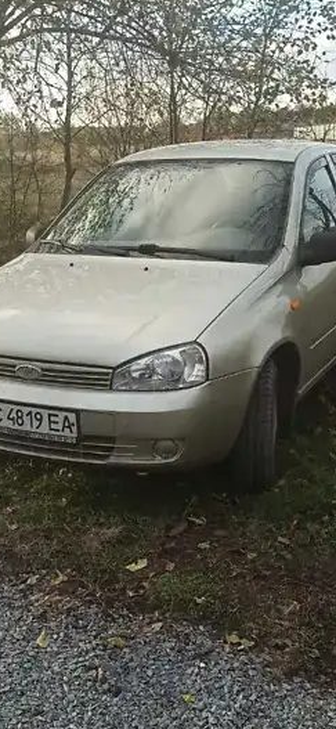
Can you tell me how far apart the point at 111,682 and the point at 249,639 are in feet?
1.71

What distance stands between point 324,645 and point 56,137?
9.54m

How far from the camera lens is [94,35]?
30.7 feet

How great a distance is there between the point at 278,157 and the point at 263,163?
134mm

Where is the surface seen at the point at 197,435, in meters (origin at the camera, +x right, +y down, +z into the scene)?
(0.12, 0.29, 3.43)

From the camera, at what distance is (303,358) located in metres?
4.23

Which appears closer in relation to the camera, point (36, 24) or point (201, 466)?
point (201, 466)

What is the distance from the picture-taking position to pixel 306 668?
2.72 m

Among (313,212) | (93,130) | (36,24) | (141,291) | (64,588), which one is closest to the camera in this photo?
(64,588)

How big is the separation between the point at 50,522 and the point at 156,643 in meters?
0.97

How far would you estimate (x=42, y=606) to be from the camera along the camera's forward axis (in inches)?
121

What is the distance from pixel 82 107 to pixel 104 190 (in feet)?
20.8

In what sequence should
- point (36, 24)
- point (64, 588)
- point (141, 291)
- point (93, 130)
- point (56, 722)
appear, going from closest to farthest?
point (56, 722), point (64, 588), point (141, 291), point (36, 24), point (93, 130)

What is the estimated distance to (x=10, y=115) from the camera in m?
10.7

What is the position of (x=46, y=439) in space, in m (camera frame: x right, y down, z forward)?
(-0.52, 0.32, 3.49)

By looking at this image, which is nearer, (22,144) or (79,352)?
(79,352)

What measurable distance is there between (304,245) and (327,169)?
3.69 feet

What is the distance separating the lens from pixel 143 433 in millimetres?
3362

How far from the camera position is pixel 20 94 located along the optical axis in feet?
32.9

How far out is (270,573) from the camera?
129 inches

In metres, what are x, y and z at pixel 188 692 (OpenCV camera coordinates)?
(0.06, 1.03, 2.60)

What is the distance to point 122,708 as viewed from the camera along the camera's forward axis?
252 centimetres

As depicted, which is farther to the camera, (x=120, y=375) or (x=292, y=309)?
(x=292, y=309)
